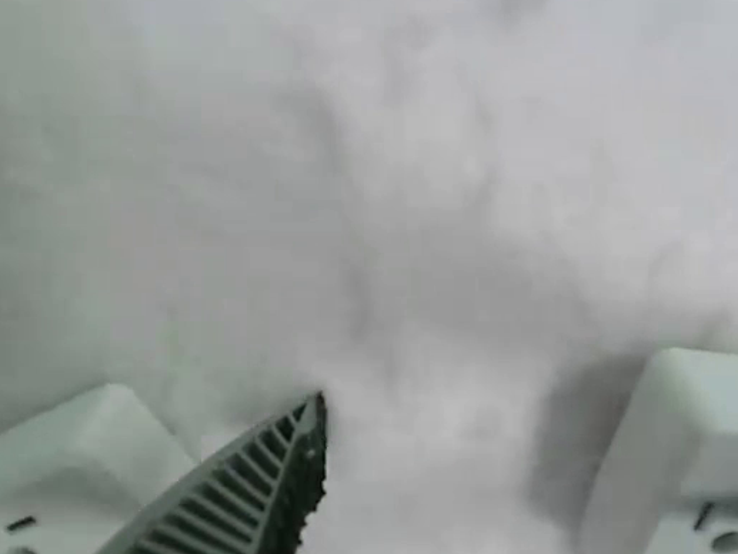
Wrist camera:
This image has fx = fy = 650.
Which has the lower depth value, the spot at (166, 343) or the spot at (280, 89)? the spot at (280, 89)
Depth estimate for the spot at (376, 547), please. about 14.0 centimeters
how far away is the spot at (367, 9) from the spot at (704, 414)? about 7.5 centimeters
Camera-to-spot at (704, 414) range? about 9.7 centimeters
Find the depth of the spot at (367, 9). about 8.8 centimeters
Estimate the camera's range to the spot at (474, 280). about 10.8 centimeters
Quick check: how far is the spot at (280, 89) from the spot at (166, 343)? about 5.0 centimeters
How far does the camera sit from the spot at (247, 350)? about 11.4 centimeters
